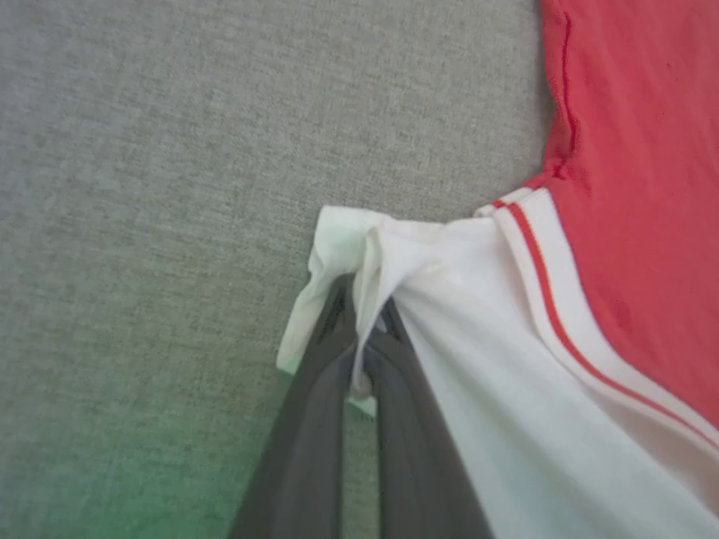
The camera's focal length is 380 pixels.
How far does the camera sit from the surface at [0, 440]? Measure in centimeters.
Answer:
I'd say 7.5 centimeters.
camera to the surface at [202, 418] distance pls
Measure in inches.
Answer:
Its depth is about 3.4 inches.
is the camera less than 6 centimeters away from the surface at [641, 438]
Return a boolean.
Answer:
false
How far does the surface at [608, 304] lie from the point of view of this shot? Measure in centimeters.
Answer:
Roughly 11.4 centimeters.
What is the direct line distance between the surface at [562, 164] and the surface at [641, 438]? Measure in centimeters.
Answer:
Best guess: 8.6 centimeters.
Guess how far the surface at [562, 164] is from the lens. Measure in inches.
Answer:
About 4.7 inches.
